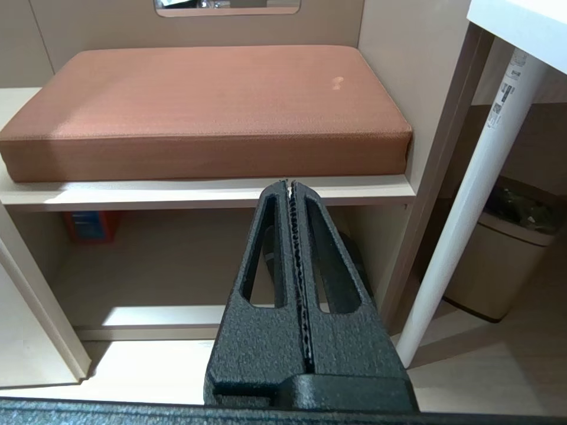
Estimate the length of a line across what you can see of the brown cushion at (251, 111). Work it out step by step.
True size ≈ 67.2 cm
Endpoints: (14, 116), (397, 108)
Size in the image = √((397 - 14)² + (116 - 108)²) = 383 px
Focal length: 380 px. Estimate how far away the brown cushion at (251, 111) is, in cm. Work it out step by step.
Distance = focal length × true size / size in the image = 380 × 67.2 / 383 = 66.7 cm
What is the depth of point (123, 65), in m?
0.834
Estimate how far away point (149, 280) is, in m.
0.955
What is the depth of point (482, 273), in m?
0.856
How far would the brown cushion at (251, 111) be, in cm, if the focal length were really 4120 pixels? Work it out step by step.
Distance = focal length × true size / size in the image = 4120 × 67.2 / 383 = 722.9 cm
